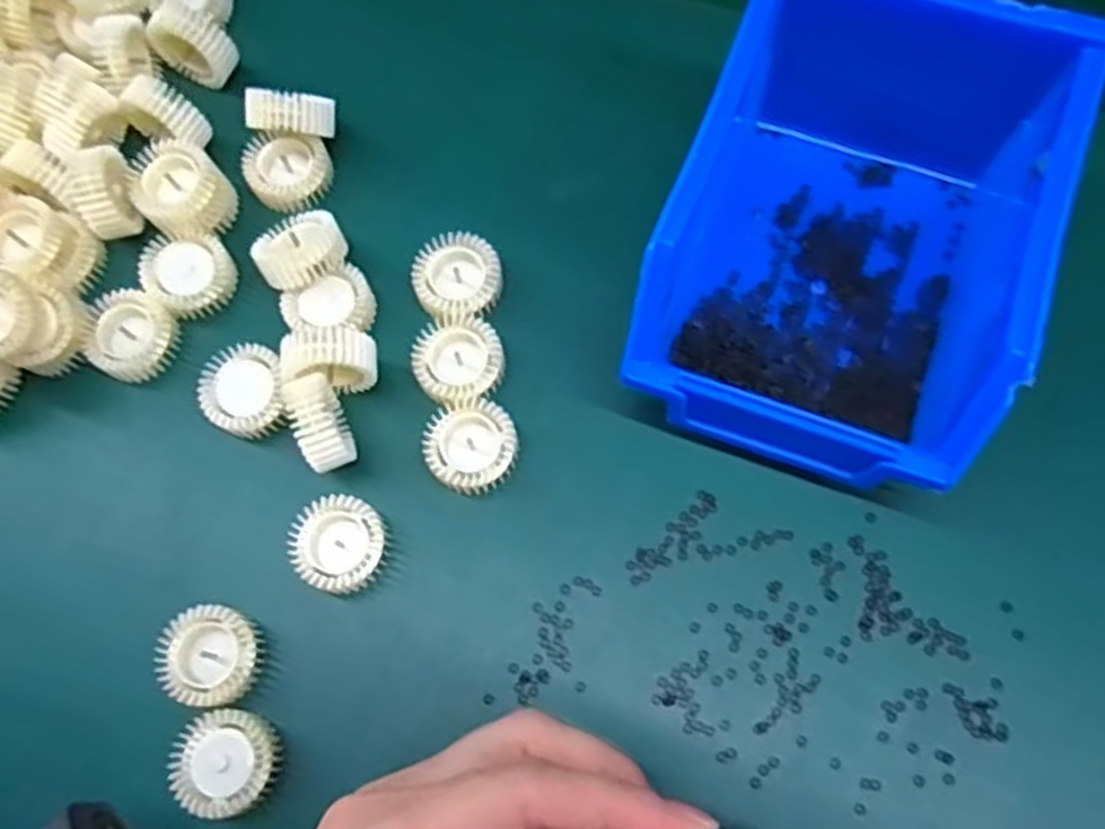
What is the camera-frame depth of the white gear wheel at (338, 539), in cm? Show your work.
Edges: (340, 494), (340, 596)
True span across the view ≈ 3.5 cm
Span in pixels = 596 − 494 = 102 px
Focal length ≈ 840 px
Depth = focal length × true span ÷ span in pixels = 840 × 3.5 ÷ 102 = 28.8 cm
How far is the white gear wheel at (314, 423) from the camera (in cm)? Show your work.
Edges: (302, 376), (336, 471)
True span across the view ≈ 3.4 cm
Span in pixels = √((336 − 302)² + (471 − 376)²) = 101 px
Depth = focal length × true span ÷ span in pixels = 840 × 3.4 ÷ 101 = 28.3 cm
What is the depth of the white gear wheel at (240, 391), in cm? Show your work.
Edges: (247, 344), (248, 440)
True span across the view ≈ 3.4 cm
Span in pixels = √((248 − 247)² + (440 − 344)²) = 96 px
Depth = focal length × true span ÷ span in pixels = 840 × 3.4 ÷ 96 = 29.8 cm
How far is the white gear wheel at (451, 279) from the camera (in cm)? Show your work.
Edges: (410, 279), (503, 279)
True span across the view ≈ 3.4 cm
Span in pixels = 503 − 410 = 93 px
Depth = focal length × true span ÷ span in pixels = 840 × 3.4 ÷ 93 = 30.7 cm
